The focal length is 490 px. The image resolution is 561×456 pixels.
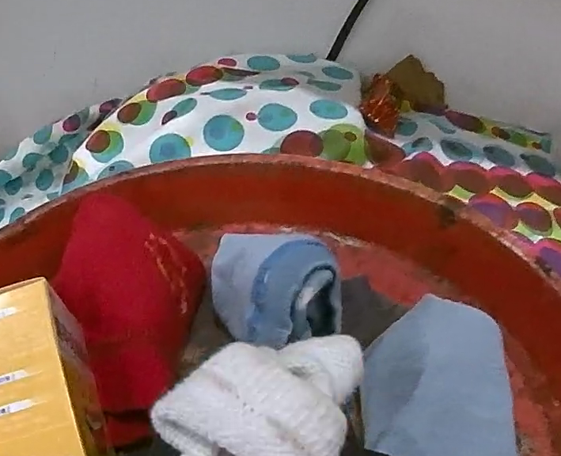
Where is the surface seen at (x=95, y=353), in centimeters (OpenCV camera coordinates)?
(-6.7, 4.5, 16.4)

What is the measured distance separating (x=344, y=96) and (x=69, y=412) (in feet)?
0.884

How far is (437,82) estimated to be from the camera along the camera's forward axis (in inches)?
14.30

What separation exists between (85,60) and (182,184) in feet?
0.894

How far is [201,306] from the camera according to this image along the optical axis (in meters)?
0.225

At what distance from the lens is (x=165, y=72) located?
16.68 inches

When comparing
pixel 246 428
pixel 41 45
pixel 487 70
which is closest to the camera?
pixel 246 428

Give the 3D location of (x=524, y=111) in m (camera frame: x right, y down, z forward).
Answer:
(0.200, -0.100, 0.357)

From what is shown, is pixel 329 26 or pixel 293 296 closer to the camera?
pixel 293 296

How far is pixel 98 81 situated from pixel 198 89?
18.1cm

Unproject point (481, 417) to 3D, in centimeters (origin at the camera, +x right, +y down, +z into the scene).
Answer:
(7.0, 6.3, 14.8)

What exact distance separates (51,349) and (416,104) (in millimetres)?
324

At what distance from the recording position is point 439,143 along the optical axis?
1.072ft

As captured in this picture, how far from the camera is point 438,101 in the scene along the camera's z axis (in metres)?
0.369

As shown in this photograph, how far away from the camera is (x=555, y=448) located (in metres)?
0.171

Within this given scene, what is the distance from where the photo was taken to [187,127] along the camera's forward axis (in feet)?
0.954

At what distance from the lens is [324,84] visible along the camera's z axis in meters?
0.336

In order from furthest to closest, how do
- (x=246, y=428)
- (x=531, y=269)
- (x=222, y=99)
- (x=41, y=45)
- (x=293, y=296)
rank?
(x=41, y=45) > (x=222, y=99) > (x=531, y=269) > (x=293, y=296) > (x=246, y=428)

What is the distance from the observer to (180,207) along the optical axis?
25.2cm

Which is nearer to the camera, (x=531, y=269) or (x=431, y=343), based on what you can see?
(x=431, y=343)

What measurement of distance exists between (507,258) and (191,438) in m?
0.170

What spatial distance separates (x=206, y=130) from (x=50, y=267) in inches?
4.93

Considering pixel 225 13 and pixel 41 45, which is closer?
pixel 225 13
